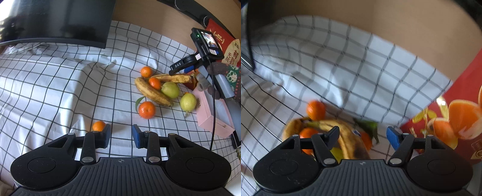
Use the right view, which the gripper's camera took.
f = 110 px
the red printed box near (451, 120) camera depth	14 cm
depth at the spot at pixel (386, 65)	22 cm
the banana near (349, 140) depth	18 cm
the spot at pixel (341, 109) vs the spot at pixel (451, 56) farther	The spot at pixel (341, 109)
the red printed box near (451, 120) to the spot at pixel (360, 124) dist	19 cm
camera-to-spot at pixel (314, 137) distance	8 cm
